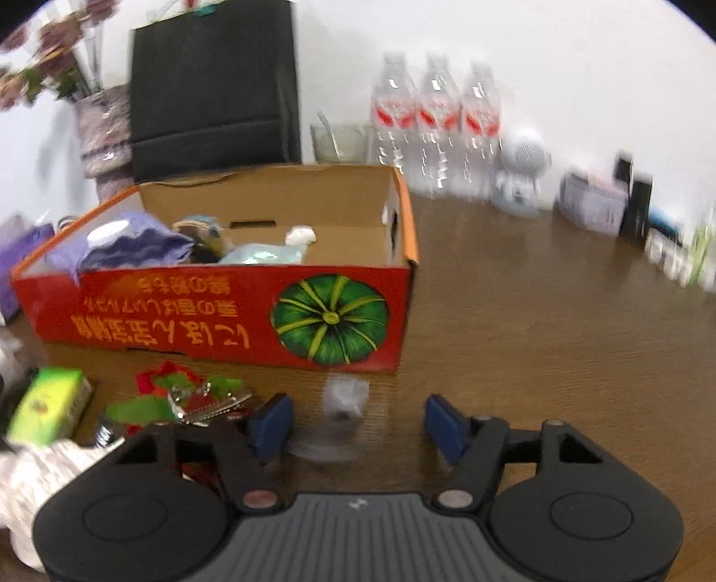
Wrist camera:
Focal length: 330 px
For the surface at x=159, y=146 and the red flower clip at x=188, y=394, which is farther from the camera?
The surface at x=159, y=146 is the farther one.
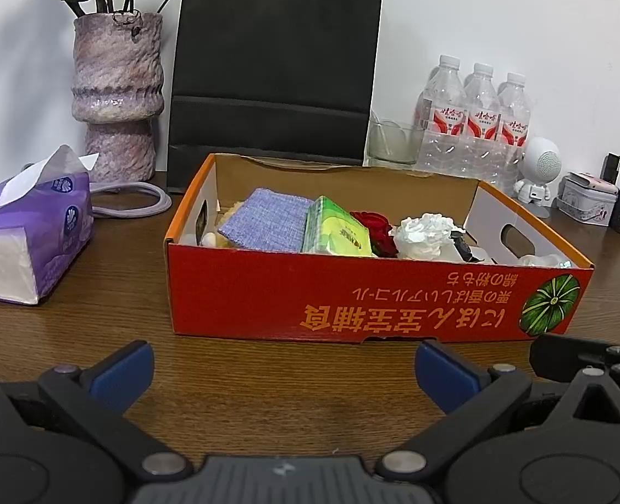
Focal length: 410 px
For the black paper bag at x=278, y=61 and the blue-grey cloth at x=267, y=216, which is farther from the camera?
The black paper bag is the farther one.
